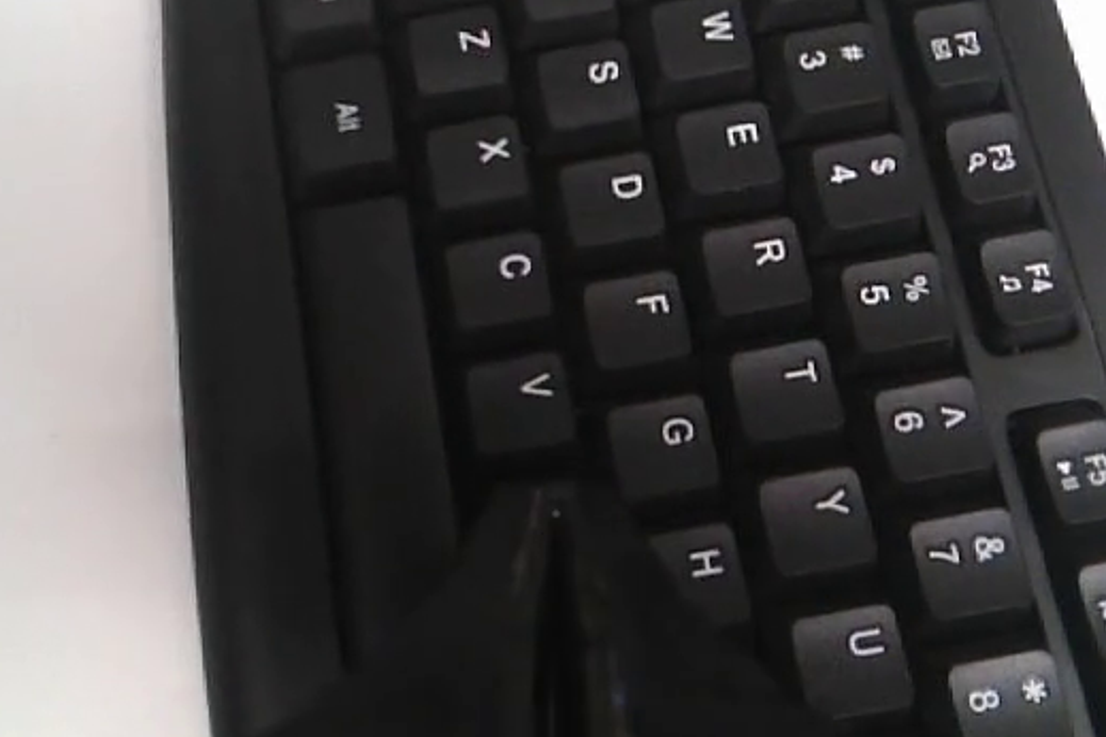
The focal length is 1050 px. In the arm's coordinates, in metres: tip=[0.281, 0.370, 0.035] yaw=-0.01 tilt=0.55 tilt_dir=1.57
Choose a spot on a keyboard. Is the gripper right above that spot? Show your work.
Keyboard: at (678, 177)
Where the gripper would land: (550, 600)
Gap right in the image ≈ 0.019 m
Gap up in the image ≈ 0.064 m
Image right, in the arm's axes = (cos(yaw), sin(yaw)) = (cos(-0.01), sin(-0.01)) = (1.000, -0.010)
Image up, in the arm's axes = (-sin(yaw), cos(yaw)) = (0.010, 1.000)
Move = gap right · image right + gap up · image up = 0.019 · (1.000, -0.010) + 0.064 · (0.010, 1.000) = (0.020, 0.064) m
Goal = tip + move = (0.281, 0.370) + (0.020, 0.064) = (0.301, 0.434) m
Distance to move = √(0.020² + 0.064²) = 0.067 m
Lined up (within 0.02 m)? 0.067 ≥ 0.02, so no
